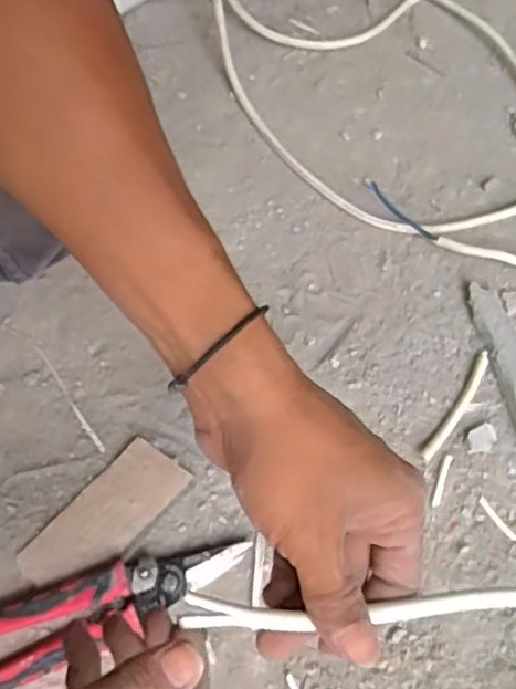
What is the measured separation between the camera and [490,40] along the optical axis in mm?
744

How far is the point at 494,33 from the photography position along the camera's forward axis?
74.4 centimetres

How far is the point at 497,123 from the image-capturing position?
70.9 cm

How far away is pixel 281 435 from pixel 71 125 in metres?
0.152

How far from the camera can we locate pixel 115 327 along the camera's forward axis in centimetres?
60.5

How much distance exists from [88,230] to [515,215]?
48.8 cm

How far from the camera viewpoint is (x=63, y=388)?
584 millimetres

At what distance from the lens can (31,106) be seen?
27.8 cm

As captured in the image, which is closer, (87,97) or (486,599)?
(87,97)

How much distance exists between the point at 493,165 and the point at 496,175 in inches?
0.46

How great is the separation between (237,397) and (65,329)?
0.354 meters

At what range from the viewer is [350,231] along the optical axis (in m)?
0.654

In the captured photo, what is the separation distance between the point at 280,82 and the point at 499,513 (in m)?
0.459

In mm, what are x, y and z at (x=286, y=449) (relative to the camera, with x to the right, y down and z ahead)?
(11, 42, 284)

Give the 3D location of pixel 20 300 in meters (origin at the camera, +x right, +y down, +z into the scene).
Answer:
(-0.214, -0.040, 0.613)

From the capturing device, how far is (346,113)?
2.293ft

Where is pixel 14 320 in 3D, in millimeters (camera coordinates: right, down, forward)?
(-215, -22, 603)

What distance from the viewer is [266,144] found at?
67.8 centimetres

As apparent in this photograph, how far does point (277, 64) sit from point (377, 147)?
0.136 metres
